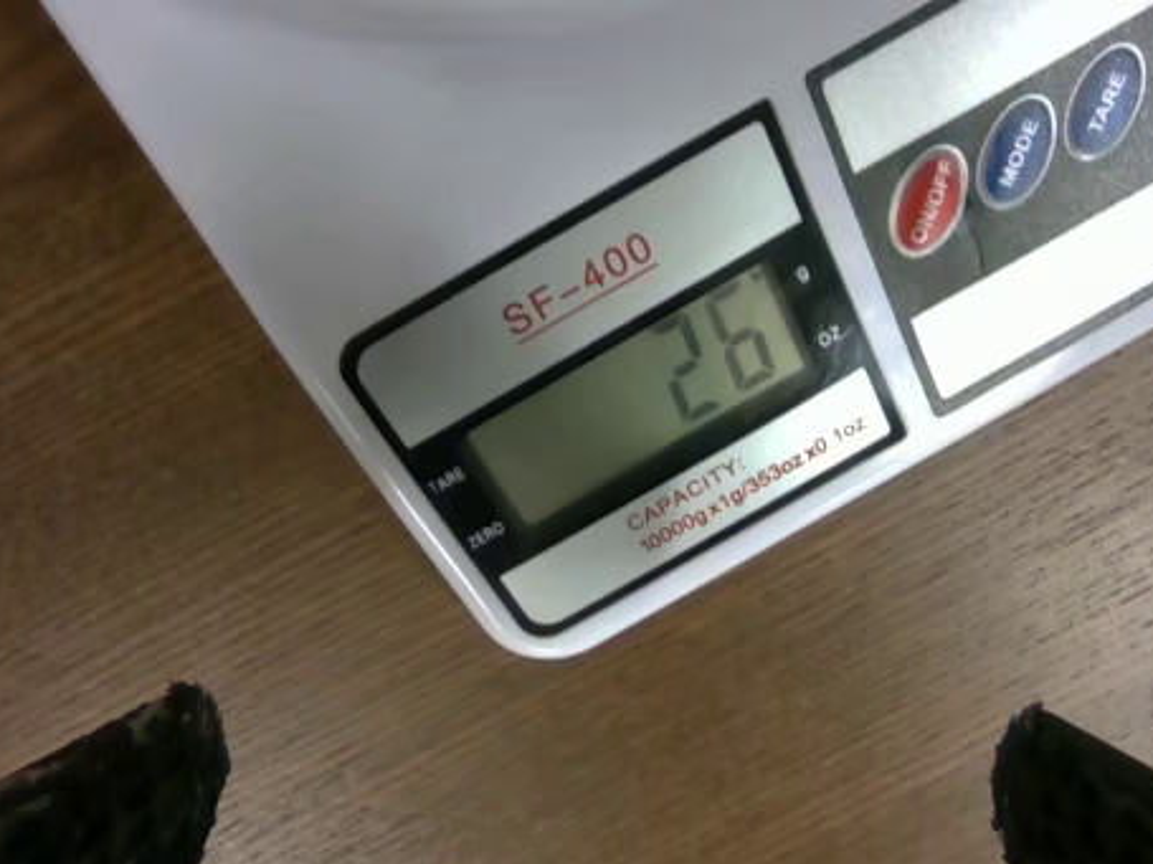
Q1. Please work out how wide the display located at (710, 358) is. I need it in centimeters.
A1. 1.7 cm

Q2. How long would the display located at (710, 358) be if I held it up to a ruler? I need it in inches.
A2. 2.0 in

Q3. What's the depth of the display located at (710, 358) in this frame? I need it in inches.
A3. 4.8 in

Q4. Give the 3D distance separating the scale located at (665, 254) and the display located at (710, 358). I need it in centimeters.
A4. 1.7 cm

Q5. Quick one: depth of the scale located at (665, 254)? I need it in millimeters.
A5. 114 mm

